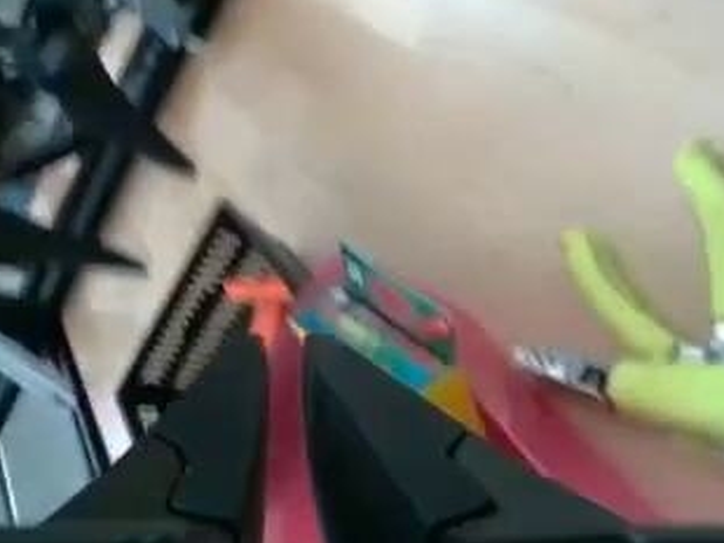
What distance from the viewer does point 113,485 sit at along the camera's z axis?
0.203 ft

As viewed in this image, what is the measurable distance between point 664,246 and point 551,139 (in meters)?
0.073

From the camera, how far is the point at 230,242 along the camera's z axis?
0.450 m

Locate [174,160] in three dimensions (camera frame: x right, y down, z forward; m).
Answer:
(-0.088, -0.052, 0.346)

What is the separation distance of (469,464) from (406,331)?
213mm

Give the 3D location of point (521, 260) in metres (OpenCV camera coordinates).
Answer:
(0.068, -0.005, 0.356)

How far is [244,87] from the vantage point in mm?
550

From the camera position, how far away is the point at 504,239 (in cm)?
36.5

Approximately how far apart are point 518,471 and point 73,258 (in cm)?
29.6

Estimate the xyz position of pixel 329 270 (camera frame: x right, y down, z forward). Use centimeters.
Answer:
(-1.5, -0.1, 33.2)

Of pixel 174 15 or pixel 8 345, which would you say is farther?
pixel 8 345

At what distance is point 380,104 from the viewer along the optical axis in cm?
44.3

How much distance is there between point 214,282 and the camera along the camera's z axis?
45.9 centimetres

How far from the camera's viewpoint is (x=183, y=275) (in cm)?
45.6

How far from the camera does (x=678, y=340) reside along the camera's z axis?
0.302m

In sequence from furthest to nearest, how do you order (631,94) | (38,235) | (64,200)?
(64,200) > (631,94) > (38,235)

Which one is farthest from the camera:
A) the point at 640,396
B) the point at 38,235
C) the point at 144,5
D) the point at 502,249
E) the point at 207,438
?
the point at 144,5

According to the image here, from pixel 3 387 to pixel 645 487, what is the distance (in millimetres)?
622

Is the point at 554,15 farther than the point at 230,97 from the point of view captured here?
No

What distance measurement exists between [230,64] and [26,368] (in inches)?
12.77

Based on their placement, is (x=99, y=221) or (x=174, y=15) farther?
(x=99, y=221)

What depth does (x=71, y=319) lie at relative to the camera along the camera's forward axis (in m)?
0.685

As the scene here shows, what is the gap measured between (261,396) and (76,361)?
24.66 inches
